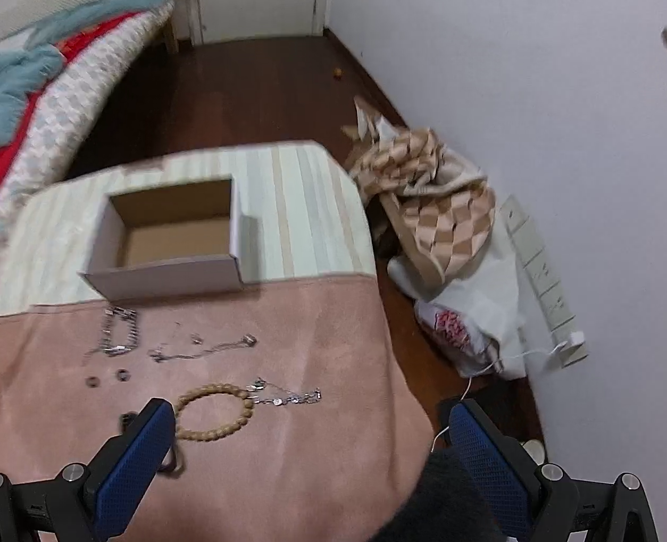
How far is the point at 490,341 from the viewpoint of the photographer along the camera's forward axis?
0.65 m

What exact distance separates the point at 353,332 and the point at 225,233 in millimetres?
201

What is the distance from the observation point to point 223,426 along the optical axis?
0.28m

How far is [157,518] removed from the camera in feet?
0.71

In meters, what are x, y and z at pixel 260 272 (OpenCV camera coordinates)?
(-0.085, 0.001, 0.378)

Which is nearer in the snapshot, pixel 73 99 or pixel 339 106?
pixel 73 99

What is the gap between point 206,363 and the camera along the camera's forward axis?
31.3cm

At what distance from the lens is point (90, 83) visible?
630mm

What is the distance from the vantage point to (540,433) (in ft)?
2.16

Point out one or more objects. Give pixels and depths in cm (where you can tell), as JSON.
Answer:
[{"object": "empty cardboard box", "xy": [171, 240], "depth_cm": 38.4}, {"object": "wooden bead bracelet", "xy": [215, 418]}]

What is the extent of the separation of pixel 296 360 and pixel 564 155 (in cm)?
68.6

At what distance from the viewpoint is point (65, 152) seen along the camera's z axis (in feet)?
1.68

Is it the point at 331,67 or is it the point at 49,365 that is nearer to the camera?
the point at 49,365

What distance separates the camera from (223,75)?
148.3 centimetres

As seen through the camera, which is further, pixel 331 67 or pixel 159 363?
pixel 331 67

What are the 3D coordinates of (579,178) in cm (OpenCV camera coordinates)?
(51.7, -21.0, 52.7)

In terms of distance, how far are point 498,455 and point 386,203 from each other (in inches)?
28.26

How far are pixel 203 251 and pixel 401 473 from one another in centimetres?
34.3
